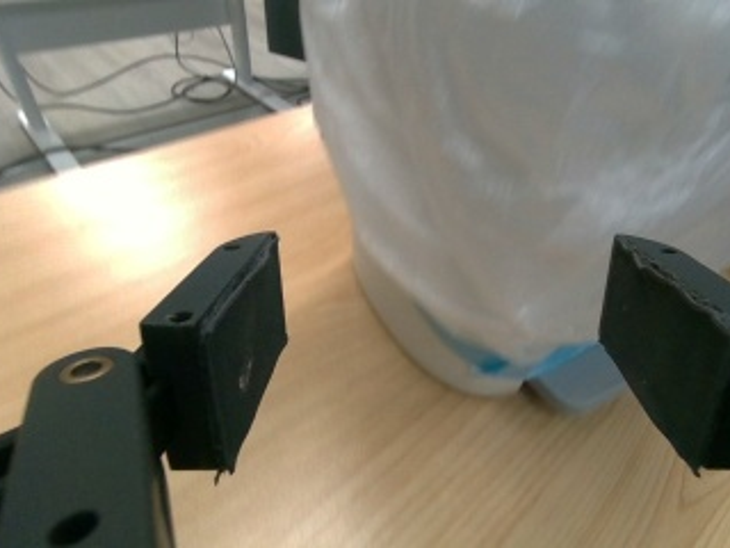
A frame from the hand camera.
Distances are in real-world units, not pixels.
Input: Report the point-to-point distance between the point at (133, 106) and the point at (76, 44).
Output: 0.29m
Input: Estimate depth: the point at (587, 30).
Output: 0.12m
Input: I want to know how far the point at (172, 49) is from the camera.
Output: 2.32m
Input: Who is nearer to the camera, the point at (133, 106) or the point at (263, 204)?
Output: the point at (263, 204)
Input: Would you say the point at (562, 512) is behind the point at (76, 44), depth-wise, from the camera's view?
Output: no
